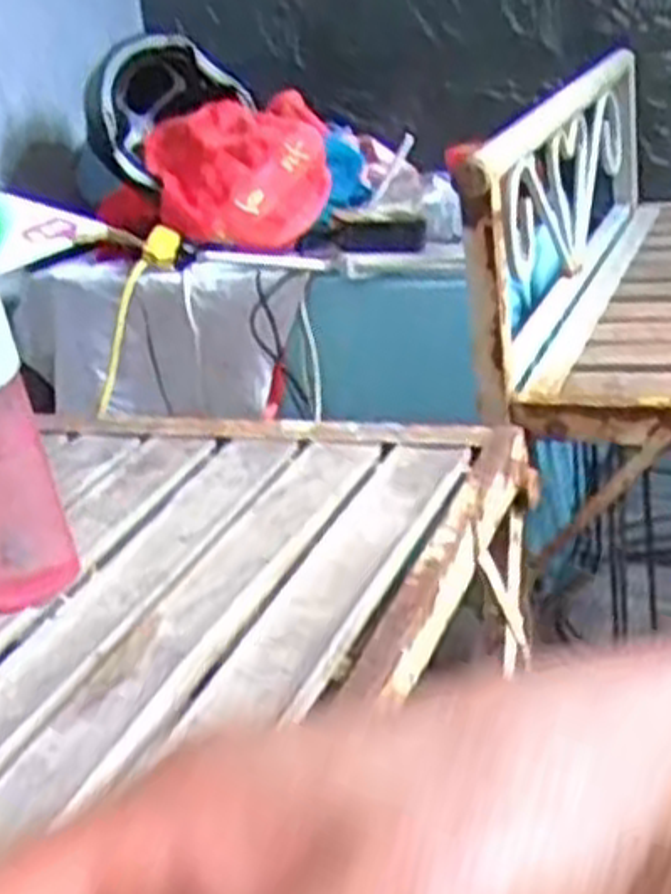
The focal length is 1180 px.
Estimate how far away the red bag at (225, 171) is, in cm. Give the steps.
Edge pixels: (146, 167), (328, 167)
Actual size ≈ 23.2 cm
Size in the image = 328 - 146 = 182 px
Distance from the camera = focal length * actual size / size in the image = 1180 * 23.2 / 182 = 150.4 cm
